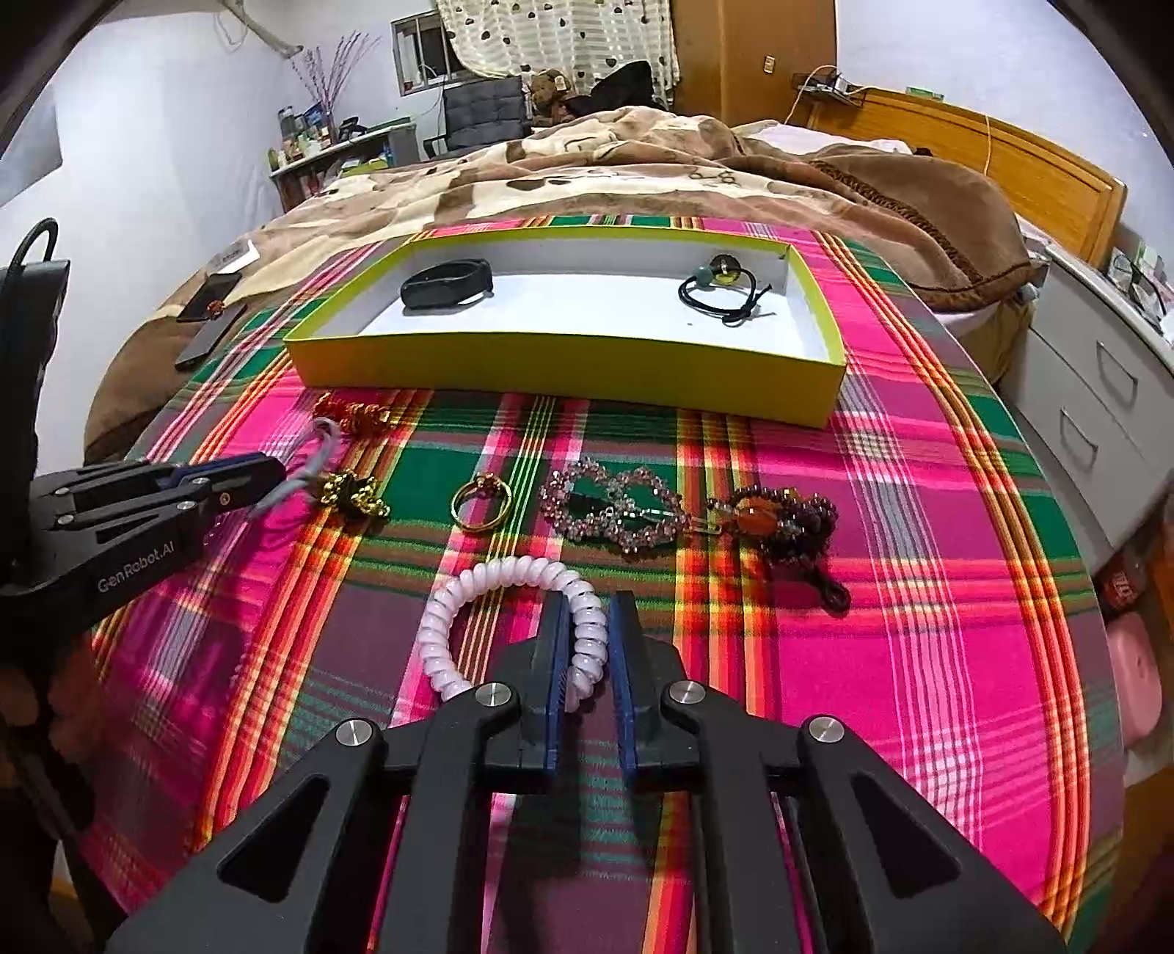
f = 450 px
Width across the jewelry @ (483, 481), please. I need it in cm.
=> 2.4 centimetres
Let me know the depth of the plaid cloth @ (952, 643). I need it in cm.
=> 10.7 centimetres
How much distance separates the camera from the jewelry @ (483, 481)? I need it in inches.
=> 6.5 inches
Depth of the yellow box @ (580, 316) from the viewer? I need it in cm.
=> 24.3 centimetres
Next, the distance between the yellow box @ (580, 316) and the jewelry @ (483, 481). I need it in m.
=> 0.128 metres
